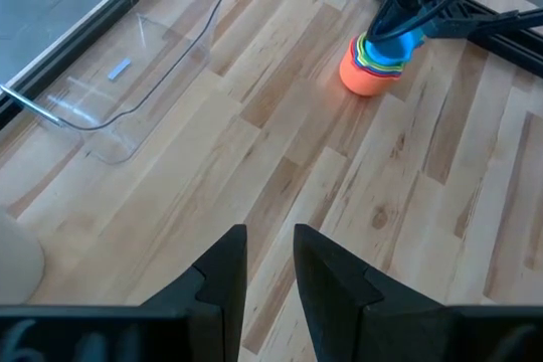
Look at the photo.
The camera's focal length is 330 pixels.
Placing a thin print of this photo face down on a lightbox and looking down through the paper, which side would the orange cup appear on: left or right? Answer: Left.
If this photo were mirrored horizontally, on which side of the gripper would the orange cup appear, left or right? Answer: Left.
